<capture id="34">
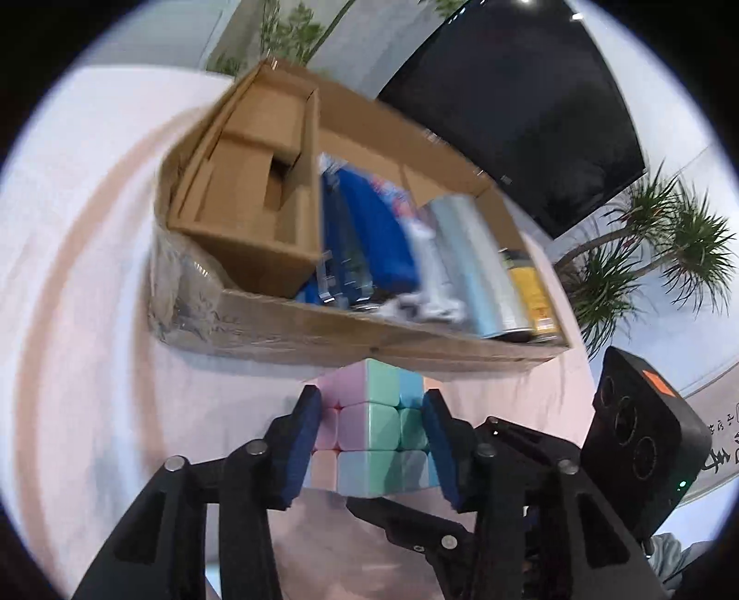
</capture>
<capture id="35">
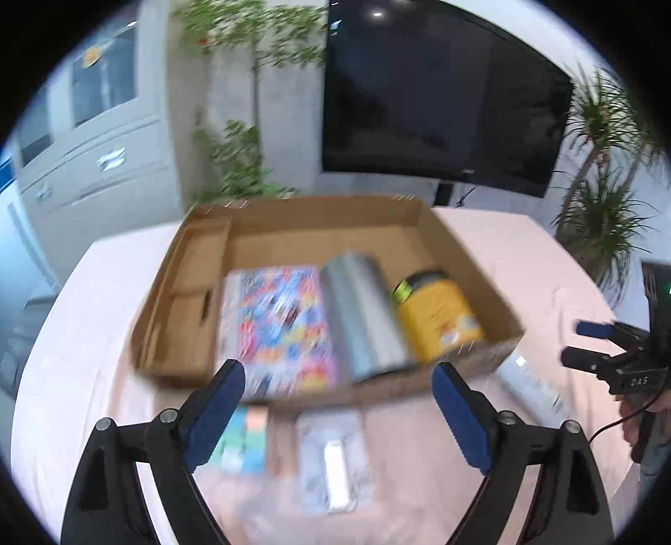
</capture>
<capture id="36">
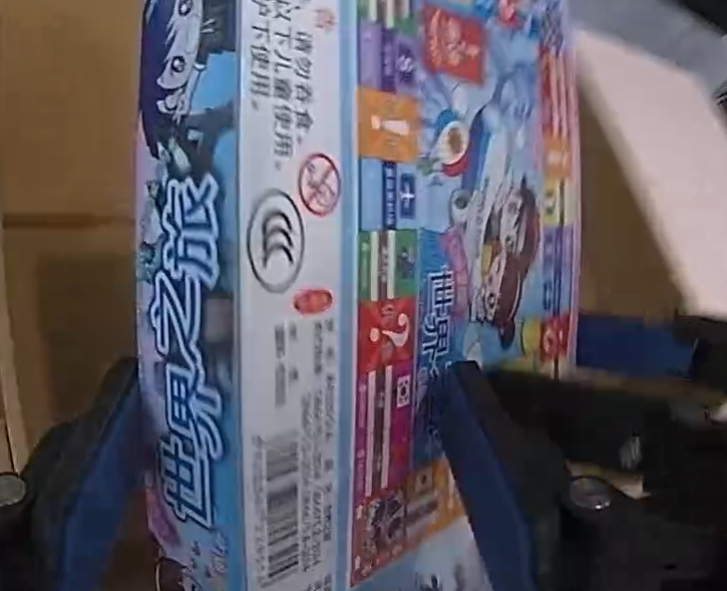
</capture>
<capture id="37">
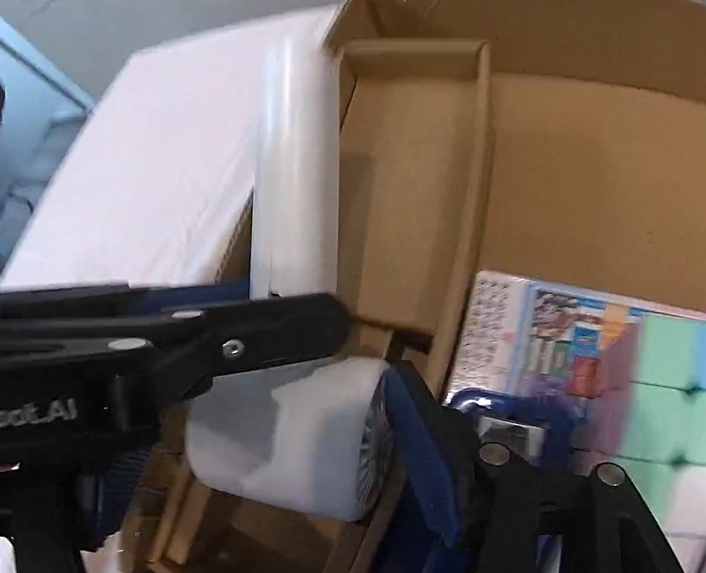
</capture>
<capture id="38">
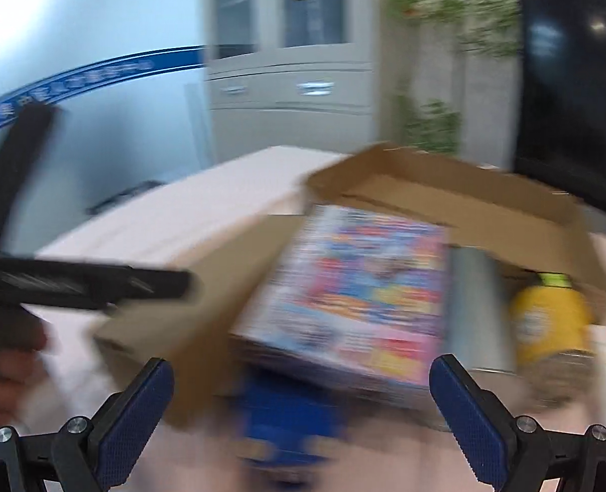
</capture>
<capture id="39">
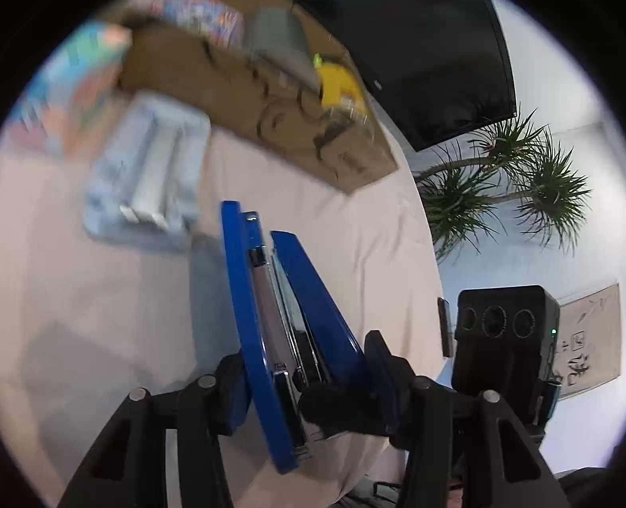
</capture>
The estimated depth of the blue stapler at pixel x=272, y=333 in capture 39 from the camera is 4.4 inches.
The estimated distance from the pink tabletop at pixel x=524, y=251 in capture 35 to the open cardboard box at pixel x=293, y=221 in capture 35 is 22.2 inches.
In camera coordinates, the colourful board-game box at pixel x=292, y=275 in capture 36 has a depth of 3.9 inches.
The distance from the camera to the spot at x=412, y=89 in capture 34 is 21.9 inches.
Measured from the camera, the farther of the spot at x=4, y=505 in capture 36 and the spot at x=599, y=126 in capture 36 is the spot at x=599, y=126 in capture 36.
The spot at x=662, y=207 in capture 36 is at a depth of 21.4 inches.
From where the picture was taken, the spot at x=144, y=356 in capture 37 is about 3.0 inches away.
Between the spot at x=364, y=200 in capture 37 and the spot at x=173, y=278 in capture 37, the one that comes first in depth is the spot at x=364, y=200 in capture 37.
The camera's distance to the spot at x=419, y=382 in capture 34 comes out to 5.0 inches.
